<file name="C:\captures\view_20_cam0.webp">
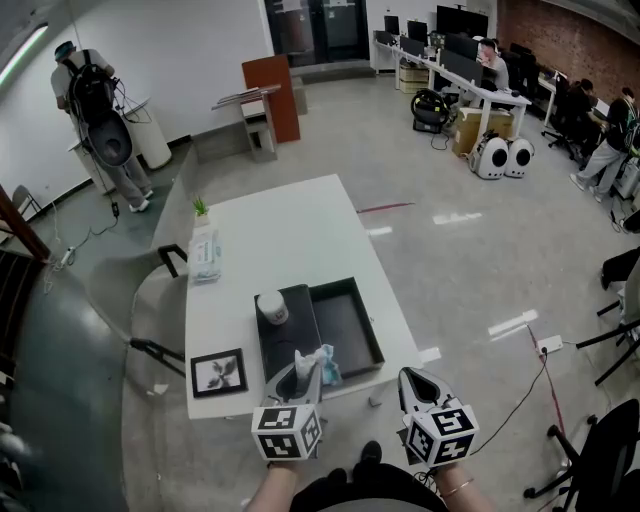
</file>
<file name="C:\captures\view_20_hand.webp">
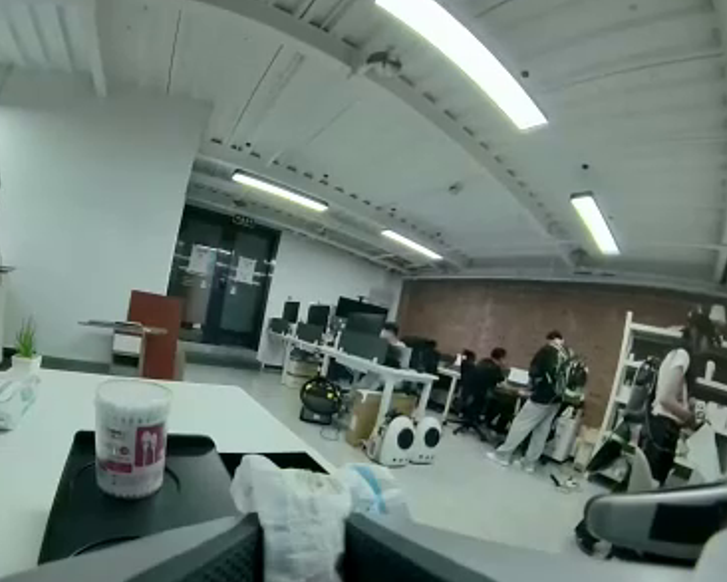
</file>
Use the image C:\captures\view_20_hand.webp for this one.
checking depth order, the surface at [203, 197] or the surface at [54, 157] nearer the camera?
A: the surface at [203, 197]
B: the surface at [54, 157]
B: the surface at [54, 157]
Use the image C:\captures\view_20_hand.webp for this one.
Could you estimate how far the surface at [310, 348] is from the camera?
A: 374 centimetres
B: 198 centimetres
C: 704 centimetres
A: 374 centimetres
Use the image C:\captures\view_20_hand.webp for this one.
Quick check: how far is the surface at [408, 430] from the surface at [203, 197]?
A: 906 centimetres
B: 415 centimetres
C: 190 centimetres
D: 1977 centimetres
B: 415 centimetres
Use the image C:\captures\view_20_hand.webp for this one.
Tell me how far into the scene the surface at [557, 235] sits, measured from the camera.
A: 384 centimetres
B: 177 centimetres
A: 384 centimetres
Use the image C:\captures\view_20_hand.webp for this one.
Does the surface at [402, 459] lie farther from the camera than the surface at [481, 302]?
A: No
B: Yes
A: No
